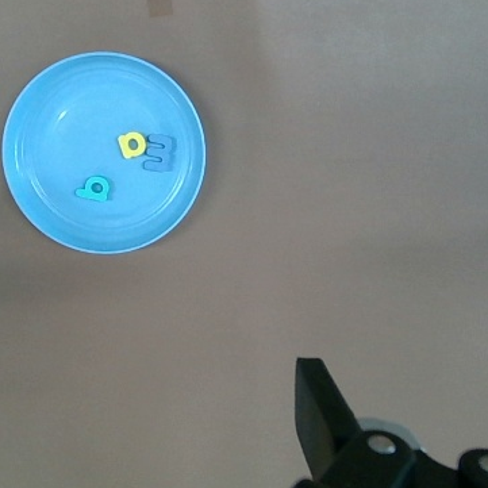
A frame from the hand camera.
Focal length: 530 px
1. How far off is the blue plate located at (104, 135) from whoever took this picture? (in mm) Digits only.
528
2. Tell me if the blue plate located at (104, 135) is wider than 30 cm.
No.
